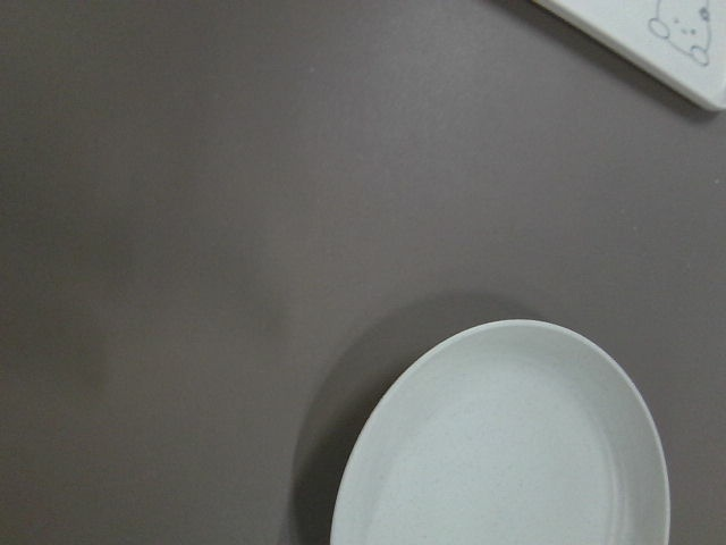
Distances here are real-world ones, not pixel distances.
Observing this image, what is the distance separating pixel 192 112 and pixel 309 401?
0.145 meters

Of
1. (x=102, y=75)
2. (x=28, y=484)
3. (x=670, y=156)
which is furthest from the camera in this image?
(x=670, y=156)

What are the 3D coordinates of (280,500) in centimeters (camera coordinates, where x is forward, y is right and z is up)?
(24.1, -3.8, -10.3)

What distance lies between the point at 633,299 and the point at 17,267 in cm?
33.1

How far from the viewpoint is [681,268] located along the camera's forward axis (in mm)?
348

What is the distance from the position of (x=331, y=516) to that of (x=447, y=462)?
0.064 meters

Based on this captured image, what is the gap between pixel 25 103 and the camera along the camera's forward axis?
0.218 m

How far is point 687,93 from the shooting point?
1.166 ft

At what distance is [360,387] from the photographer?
10.25 inches

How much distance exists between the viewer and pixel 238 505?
0.772 feet

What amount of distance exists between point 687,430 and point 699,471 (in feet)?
0.092

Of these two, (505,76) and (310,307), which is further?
(505,76)

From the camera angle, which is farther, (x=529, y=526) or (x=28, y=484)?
(x=529, y=526)

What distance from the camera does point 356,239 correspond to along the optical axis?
26.7 cm

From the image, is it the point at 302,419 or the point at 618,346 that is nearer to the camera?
the point at 302,419

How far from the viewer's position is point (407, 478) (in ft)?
0.856

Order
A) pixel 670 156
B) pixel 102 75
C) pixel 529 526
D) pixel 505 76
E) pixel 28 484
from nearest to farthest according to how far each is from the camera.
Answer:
pixel 28 484, pixel 102 75, pixel 529 526, pixel 505 76, pixel 670 156

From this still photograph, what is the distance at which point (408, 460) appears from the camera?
261 millimetres

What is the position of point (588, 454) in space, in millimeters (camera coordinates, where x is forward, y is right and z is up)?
(302, 129, -103)

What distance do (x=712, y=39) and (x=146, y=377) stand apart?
0.434 meters

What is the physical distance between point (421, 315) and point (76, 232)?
0.542 feet

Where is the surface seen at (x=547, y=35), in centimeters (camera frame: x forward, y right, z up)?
(32.3, 11.3, 14.7)

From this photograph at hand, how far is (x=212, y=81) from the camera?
247mm
